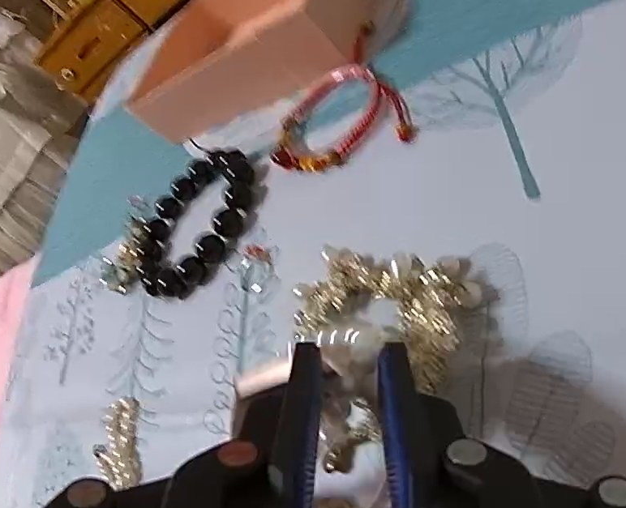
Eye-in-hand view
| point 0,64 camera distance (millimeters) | 1198 |
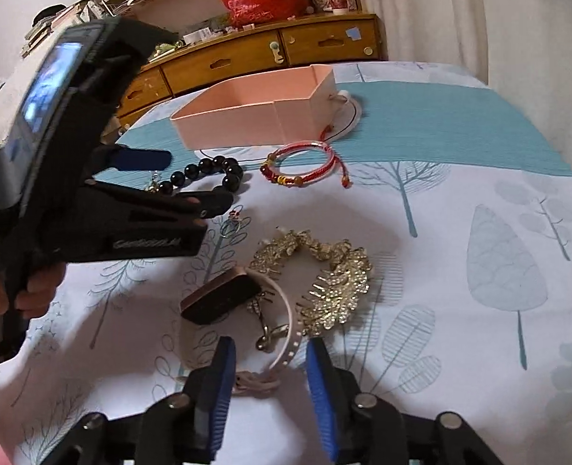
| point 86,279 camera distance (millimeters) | 213 |
